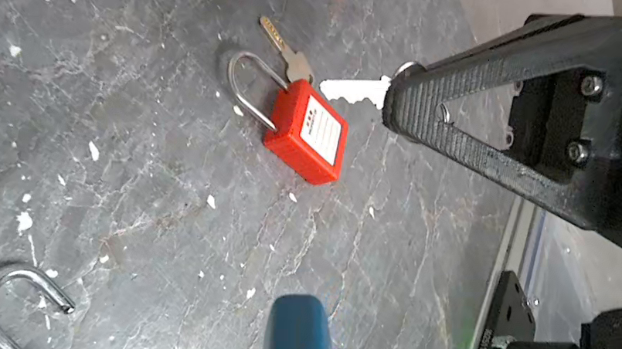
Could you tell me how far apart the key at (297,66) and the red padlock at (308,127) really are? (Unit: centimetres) about 5.1 centimetres
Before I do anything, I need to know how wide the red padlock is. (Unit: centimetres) about 3.9 centimetres
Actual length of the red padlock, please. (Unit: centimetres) about 8.5 centimetres
